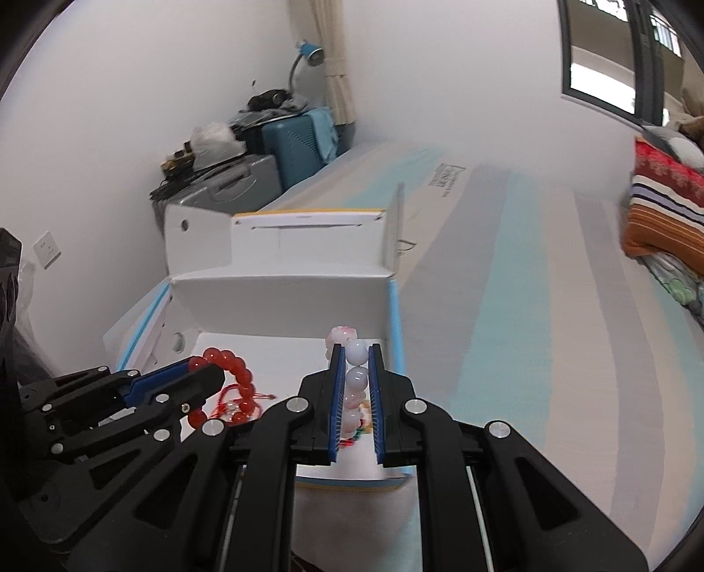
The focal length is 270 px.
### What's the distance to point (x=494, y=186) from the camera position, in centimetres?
86.2 centimetres

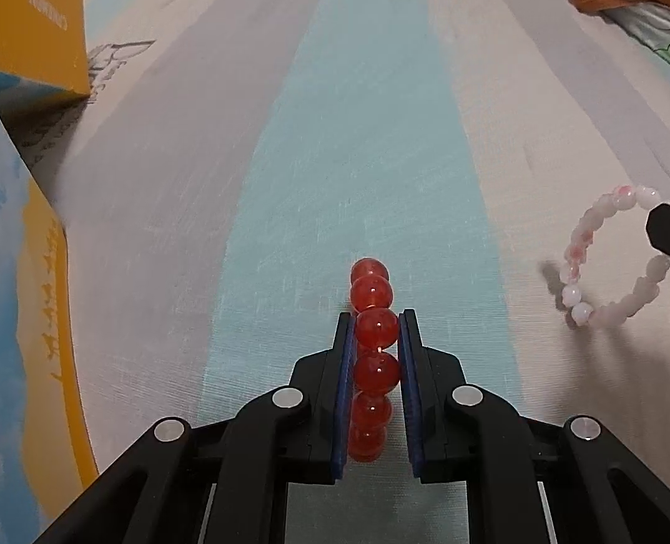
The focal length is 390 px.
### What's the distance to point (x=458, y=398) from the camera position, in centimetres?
7.5 centimetres

